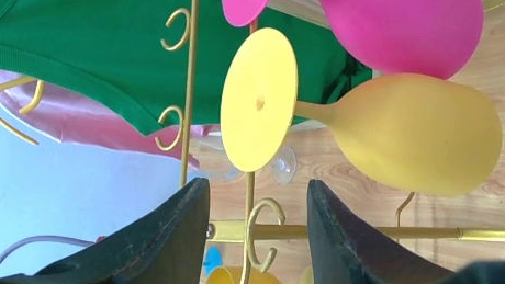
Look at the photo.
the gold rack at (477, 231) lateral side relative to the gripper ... Right.
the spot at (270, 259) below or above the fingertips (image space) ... Below.
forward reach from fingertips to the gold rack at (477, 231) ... 11.9 centimeters.
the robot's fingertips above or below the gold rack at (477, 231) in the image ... Above.
